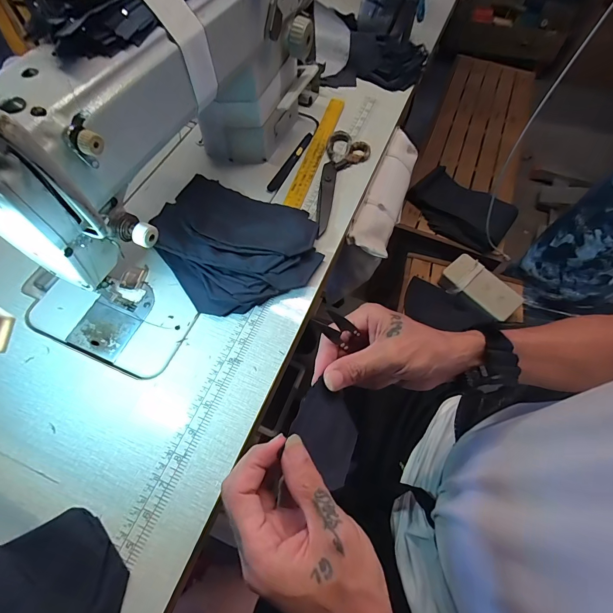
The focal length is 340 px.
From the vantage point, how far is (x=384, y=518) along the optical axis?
47.6 cm

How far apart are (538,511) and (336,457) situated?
6.18 inches

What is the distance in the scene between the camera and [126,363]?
0.36m

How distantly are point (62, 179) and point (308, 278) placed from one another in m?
0.26

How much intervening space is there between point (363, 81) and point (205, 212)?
404mm

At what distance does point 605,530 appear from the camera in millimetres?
209

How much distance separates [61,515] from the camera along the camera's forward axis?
0.974 ft

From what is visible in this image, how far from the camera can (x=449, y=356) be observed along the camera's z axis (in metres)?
0.29

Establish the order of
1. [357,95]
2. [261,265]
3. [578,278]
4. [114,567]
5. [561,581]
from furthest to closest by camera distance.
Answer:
[578,278], [357,95], [261,265], [114,567], [561,581]

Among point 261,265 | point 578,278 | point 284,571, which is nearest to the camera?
point 284,571

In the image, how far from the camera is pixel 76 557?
0.920ft

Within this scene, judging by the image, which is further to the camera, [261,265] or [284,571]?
[261,265]

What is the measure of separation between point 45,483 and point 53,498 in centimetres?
1.8

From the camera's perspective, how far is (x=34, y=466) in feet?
1.04

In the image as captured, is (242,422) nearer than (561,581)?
No

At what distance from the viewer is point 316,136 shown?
535 millimetres

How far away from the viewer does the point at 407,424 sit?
51.6 cm

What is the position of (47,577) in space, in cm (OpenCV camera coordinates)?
(-20.8, 21.9, 27.1)

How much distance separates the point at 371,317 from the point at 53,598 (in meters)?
0.34

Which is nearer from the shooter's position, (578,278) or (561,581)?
(561,581)

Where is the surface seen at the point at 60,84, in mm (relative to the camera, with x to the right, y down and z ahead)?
(-166, -150, 226)

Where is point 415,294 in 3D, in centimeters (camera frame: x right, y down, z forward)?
(25.1, -2.9, 77.5)

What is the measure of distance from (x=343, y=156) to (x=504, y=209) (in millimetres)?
559
